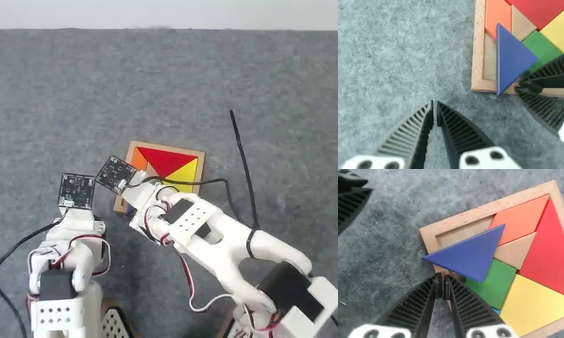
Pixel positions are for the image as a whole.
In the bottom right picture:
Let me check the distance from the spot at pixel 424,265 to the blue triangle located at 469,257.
3.9 cm
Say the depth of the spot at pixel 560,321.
13.7 cm
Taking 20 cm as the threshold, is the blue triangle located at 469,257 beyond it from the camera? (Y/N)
N
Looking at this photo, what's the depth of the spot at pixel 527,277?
13.3 cm
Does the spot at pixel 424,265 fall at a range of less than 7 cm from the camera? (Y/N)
N
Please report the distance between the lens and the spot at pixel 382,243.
12.9 cm
